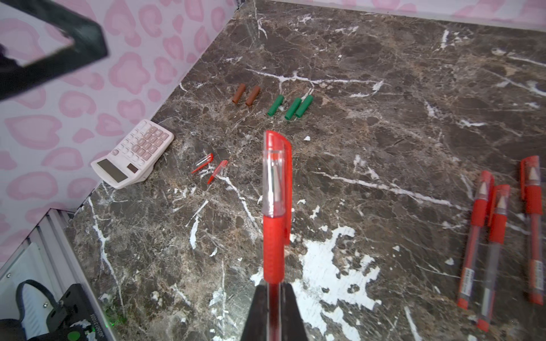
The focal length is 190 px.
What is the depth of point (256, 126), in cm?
36.5
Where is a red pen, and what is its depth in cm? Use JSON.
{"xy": [486, 182], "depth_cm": 22.5}
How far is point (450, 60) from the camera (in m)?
0.30
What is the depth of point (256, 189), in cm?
31.9
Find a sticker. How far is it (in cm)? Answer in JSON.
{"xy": [469, 272], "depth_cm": 20.3}
